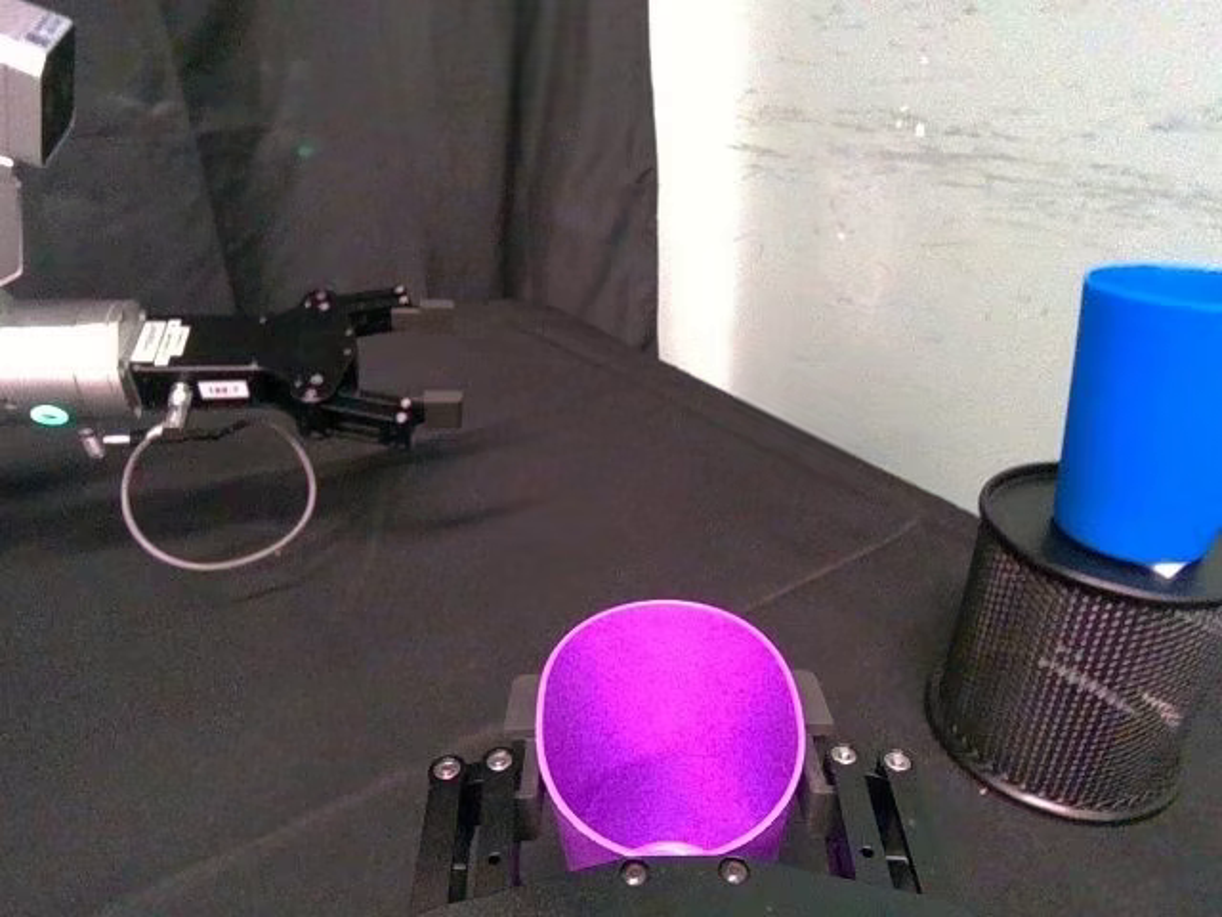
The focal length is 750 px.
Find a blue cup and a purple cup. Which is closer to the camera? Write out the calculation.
Blue cup: at (1138, 478), depth ≈ 22.0 cm
Purple cup: at (669, 726), depth ≈ 17.2 cm
Depths: 17.2 < 22.0
Closer: purple cup
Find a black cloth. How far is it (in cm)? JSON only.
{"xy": [222, 740], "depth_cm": 29.8}
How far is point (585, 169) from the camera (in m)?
0.876
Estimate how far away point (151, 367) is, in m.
0.340
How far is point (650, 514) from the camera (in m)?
0.449
